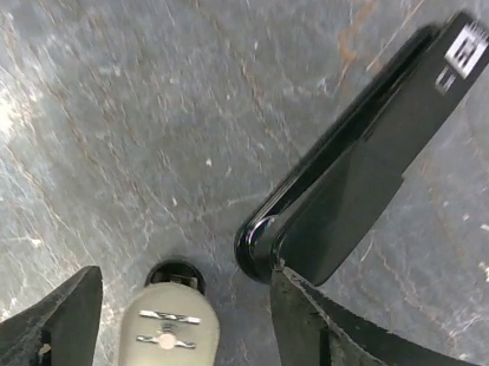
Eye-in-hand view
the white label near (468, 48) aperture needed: 1.3 centimeters.
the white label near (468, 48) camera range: 19.5 centimeters.
